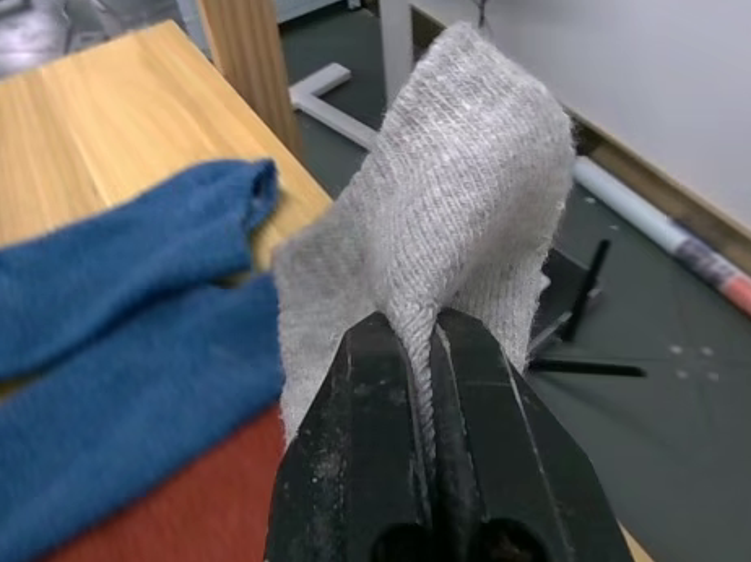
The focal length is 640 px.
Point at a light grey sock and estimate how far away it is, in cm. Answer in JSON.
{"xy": [462, 181], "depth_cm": 9.5}
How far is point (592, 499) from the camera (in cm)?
6.2
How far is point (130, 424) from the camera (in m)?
0.242
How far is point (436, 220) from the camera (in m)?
0.094
